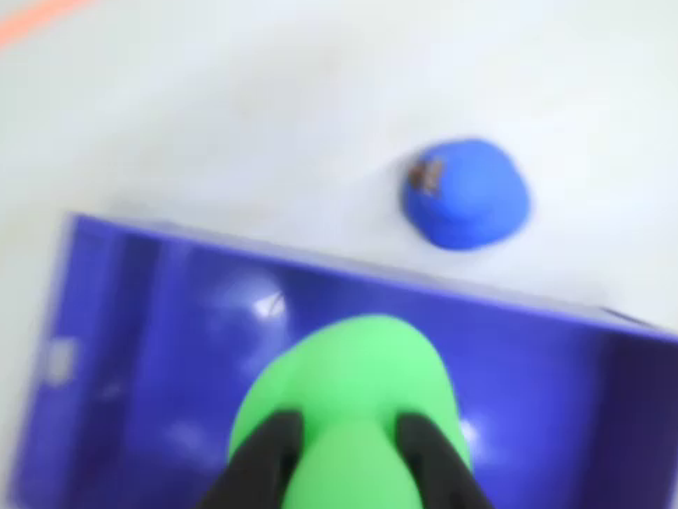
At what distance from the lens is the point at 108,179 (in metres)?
0.248

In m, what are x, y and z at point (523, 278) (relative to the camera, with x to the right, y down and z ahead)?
(0.094, 0.013, 0.256)

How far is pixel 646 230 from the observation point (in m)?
0.268

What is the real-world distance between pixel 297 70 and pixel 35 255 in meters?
0.168

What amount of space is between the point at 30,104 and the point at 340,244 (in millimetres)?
182

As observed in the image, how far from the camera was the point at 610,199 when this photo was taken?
0.270 meters

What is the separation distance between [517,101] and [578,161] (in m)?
0.046

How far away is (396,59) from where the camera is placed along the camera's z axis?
0.914ft

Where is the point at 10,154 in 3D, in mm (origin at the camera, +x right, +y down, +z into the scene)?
(-172, -52, 245)

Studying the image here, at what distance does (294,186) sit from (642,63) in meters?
0.207

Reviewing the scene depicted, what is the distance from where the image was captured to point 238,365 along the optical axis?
0.232 m

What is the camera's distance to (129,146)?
25.3 cm

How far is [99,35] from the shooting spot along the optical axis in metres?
0.265

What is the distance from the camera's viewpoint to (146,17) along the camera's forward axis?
27.0cm

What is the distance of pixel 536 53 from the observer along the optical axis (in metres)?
0.286

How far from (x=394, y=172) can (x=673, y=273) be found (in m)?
0.151

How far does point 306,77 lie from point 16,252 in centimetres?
17.7

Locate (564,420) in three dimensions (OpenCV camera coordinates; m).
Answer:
(0.109, 0.081, 0.242)
